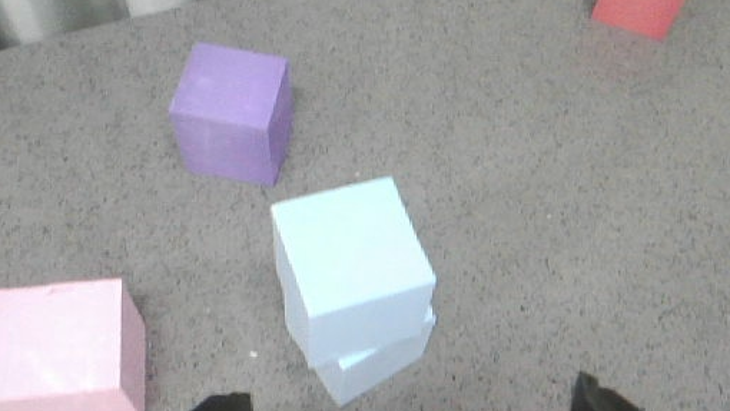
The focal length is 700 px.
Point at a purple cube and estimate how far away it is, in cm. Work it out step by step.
Location: (232, 98)
Endpoints: (219, 175), (242, 50)
Size in pixels = √((242 − 219)² + (175 − 50)²) = 127 px
True size ≈ 8.1 cm
Depth = focal length × true size / size in pixels = 700 × 8.1 / 127 = 44.6 cm
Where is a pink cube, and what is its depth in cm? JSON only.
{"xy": [63, 351], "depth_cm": 33.9}
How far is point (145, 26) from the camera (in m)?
0.530
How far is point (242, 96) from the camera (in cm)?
43.0
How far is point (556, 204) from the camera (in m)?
0.492
